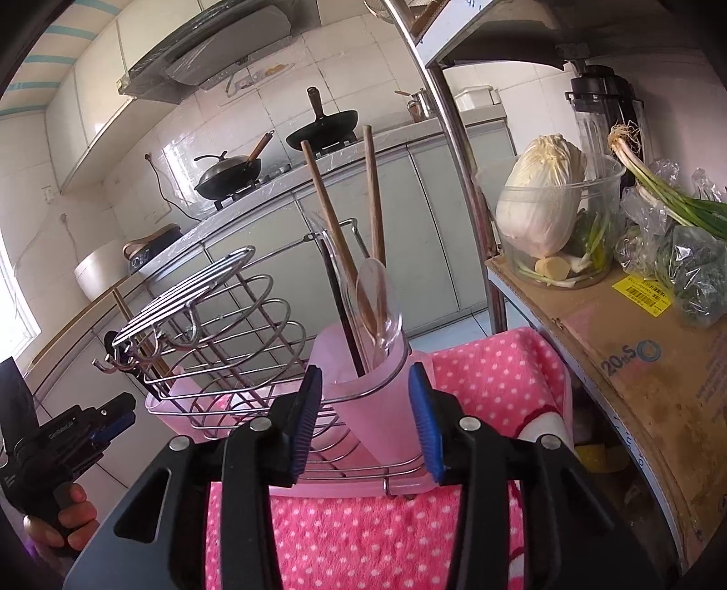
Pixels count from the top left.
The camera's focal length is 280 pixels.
Prompt: Is it the case that the pink cup at (364, 386) lies farther from the camera than the napa cabbage at (541, 199)?
(A) No
(B) Yes
Response: A

Prompt: Distance of point (435, 242) from the lens?
(A) 36.8 in
(B) 73.8 in
Response: A

Prompt: Report the depth value at point (407, 414).
(A) 13.5 in
(B) 60.2 in
(C) 28.6 in
(D) 6.4 in
Response: D

Prompt: How far do you reckon the napa cabbage at (541, 199) is from point (465, 80)?
(A) 36.9 in
(B) 16.9 in
Response: A

Prompt: how far is it the pink cup at (364, 386) to point (524, 167)
(A) 14.0 in
(B) 23.2 in
(C) 38.4 in
Response: A

Prompt: Tell me: point (524, 167) or point (511, 419), which is nearer the camera?
(A) point (511, 419)
(B) point (524, 167)
Response: A

Prompt: I'm trying to figure out if point (278, 312) or point (367, 514) is closer to the camera. Which?
(A) point (278, 312)
(B) point (367, 514)
Response: B

Prompt: Give me the depth of point (465, 80).
(A) 31.5 in
(B) 19.3 in
Response: A

